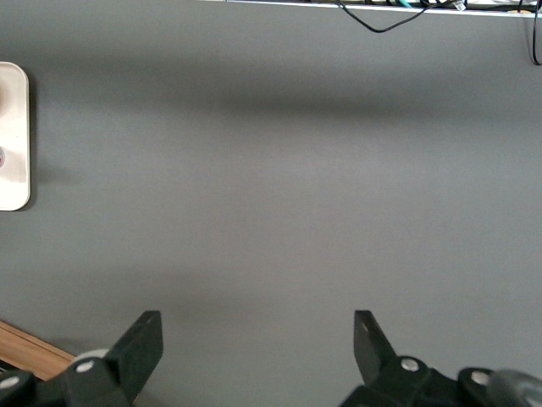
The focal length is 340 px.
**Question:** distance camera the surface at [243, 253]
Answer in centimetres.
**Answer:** 62.2 cm

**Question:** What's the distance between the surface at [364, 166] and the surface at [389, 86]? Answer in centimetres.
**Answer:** 15.0 cm

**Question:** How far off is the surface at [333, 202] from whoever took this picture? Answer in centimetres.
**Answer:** 62.1 cm

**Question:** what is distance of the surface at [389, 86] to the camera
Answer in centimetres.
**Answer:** 61.1 cm

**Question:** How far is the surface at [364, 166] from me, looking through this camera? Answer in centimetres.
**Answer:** 61.4 cm

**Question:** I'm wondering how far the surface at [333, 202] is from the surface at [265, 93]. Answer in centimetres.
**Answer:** 23.2 cm

